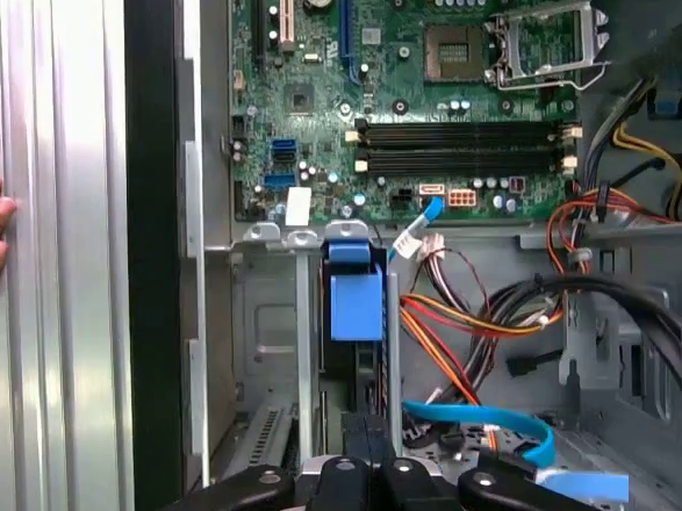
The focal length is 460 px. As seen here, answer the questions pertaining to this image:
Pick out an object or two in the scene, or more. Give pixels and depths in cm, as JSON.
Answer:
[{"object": "disk", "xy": [365, 381], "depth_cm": 19.1}]

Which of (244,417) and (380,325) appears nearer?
(380,325)

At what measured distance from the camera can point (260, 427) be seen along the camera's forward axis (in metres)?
0.289

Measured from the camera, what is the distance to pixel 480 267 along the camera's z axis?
0.337 meters

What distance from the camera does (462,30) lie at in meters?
0.325

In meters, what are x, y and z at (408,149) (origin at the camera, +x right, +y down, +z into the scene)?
(0.047, -0.074, 0.323)

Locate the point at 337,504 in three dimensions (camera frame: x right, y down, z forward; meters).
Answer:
(-0.001, 0.051, 0.094)

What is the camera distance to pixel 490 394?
13.51 inches

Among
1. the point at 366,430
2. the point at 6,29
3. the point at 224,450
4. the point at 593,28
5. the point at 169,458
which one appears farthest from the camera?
the point at 6,29

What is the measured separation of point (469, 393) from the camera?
0.870 feet

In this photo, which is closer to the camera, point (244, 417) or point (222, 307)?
point (222, 307)

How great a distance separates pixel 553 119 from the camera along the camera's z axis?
0.328m

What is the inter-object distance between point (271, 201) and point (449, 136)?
5.19 inches

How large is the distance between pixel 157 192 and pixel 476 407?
0.176 metres

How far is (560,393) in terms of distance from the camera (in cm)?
34.3

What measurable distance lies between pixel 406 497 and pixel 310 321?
0.101 metres

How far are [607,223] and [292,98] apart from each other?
226 mm

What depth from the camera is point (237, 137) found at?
0.315 metres
